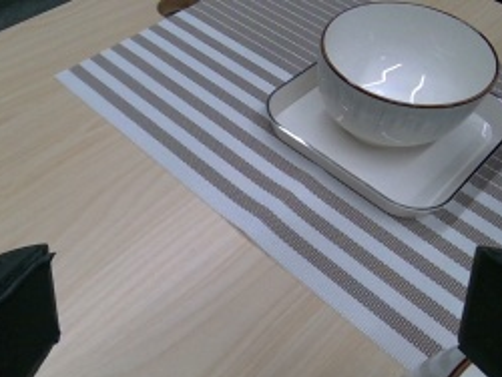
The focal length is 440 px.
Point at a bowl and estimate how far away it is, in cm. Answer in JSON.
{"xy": [408, 65], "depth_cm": 31.6}
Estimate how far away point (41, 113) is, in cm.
35.3
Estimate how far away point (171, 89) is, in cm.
37.0
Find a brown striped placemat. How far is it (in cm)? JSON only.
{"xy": [181, 83], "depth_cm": 37.4}
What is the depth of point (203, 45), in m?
0.40
